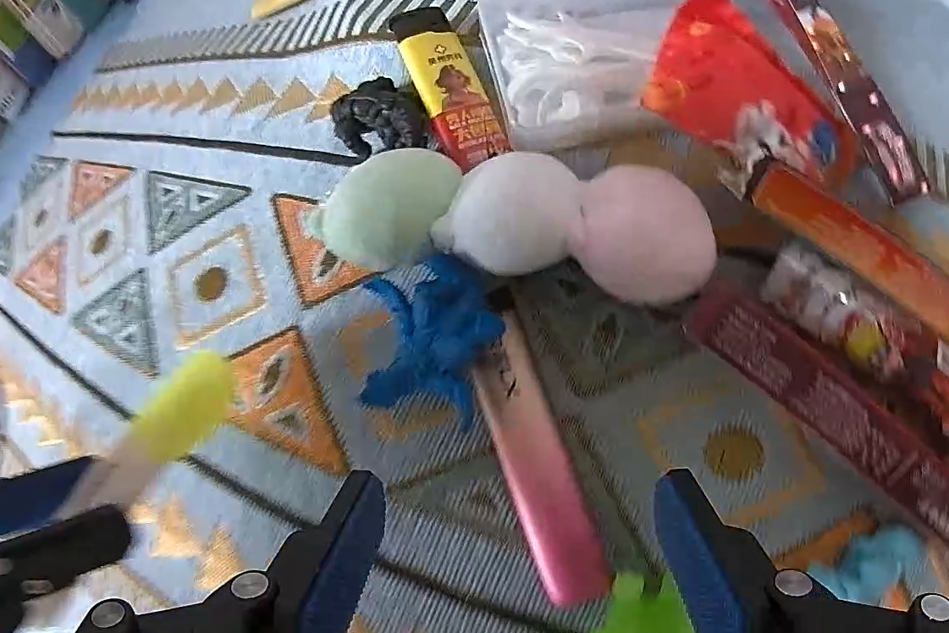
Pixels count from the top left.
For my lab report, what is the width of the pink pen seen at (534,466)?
1.9 centimeters
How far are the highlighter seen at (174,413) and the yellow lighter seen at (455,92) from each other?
14.1 centimeters
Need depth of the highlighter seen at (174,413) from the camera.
13.5 centimeters
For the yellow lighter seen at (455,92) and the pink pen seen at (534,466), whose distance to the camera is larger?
The yellow lighter
